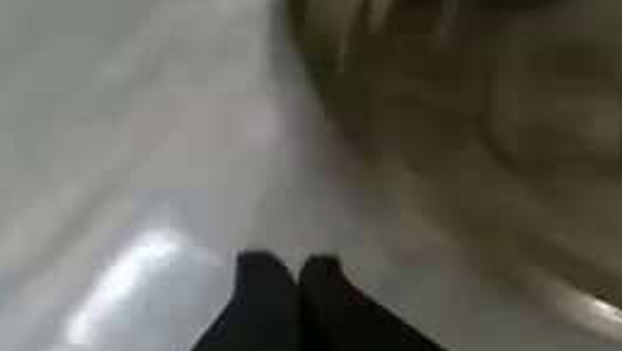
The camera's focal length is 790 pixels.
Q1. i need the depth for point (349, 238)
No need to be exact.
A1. 5 in

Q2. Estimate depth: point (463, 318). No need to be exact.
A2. 5 in

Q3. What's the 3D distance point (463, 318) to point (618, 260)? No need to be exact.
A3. 1 in

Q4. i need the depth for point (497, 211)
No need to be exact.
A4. 5 in

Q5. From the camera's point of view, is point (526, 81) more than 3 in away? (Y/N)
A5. Y

